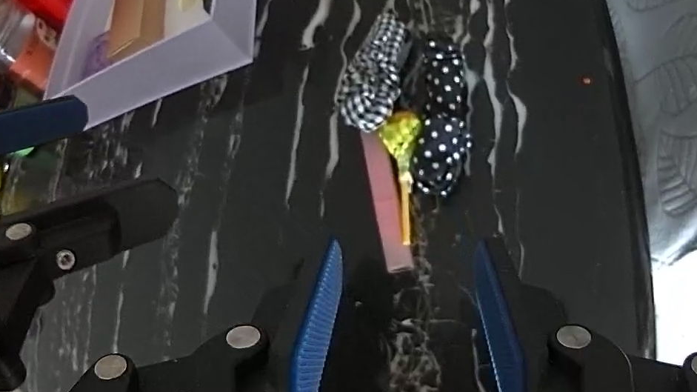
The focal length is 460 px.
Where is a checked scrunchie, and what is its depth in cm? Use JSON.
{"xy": [374, 75], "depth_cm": 26.8}
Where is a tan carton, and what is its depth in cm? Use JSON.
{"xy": [141, 16], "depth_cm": 36.1}
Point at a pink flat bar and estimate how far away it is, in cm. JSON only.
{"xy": [387, 209], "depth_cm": 25.6}
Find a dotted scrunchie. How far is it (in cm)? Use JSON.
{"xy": [446, 113], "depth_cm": 25.9}
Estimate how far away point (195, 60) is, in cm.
33.3
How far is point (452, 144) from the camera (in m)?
0.253
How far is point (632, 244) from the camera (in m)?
0.225
